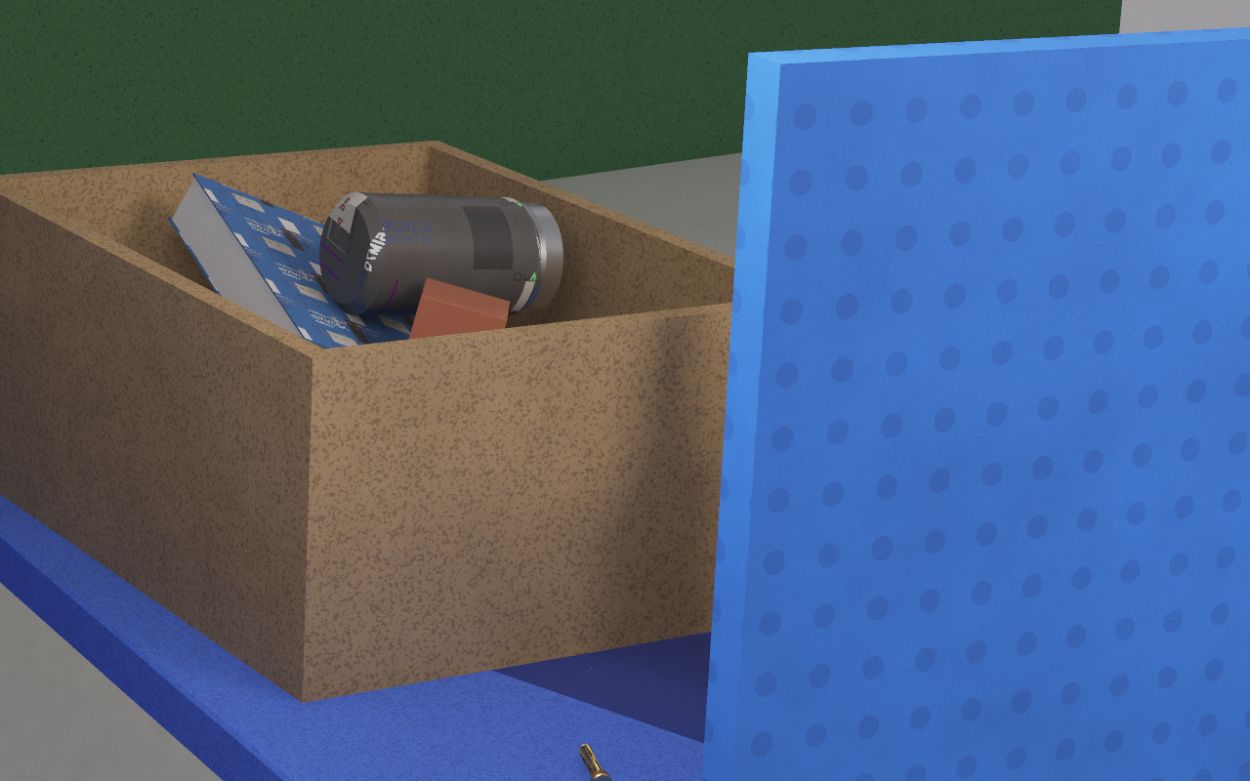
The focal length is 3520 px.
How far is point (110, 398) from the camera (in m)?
1.815
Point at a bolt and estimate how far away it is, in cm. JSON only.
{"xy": [593, 764], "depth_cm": 159.6}
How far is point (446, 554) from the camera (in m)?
1.694
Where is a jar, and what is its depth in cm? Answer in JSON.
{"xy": [438, 245], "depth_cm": 185.8}
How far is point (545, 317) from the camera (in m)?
1.998
